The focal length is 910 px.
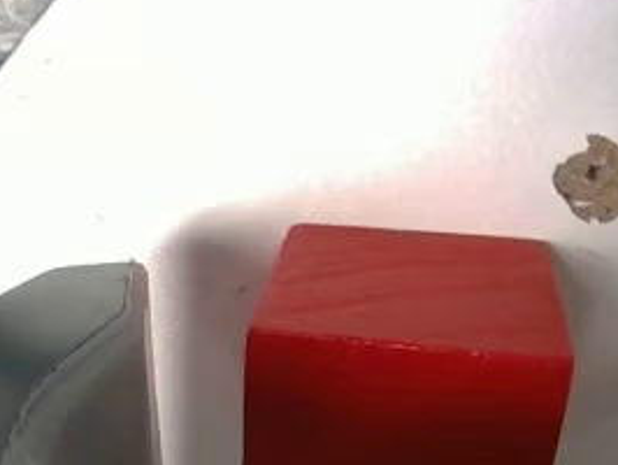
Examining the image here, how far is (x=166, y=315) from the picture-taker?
16.3cm

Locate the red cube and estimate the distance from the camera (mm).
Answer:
(405, 412), 117 mm

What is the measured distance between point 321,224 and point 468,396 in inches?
1.85

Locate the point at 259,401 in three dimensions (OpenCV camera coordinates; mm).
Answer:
(-6, 22, 119)

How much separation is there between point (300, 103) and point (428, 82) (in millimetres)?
19

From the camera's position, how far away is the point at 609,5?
0.14 meters

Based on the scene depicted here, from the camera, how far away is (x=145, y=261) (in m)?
0.16

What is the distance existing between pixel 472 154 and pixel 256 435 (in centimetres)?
5.5

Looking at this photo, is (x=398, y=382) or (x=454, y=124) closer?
(x=398, y=382)

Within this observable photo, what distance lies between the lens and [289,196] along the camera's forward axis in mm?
152

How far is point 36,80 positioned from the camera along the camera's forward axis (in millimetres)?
151

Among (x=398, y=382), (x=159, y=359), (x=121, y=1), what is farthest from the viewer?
(x=159, y=359)

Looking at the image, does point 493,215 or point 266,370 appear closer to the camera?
point 266,370

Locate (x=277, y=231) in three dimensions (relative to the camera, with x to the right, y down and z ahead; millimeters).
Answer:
(-5, 0, 155)

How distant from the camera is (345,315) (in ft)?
0.40

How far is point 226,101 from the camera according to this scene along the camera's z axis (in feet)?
0.49

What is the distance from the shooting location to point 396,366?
0.12 meters
